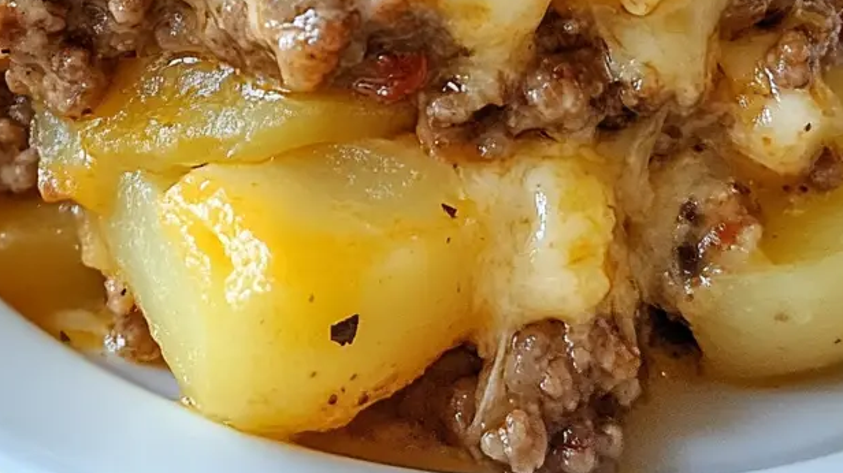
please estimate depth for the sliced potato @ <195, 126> 253 millimeters
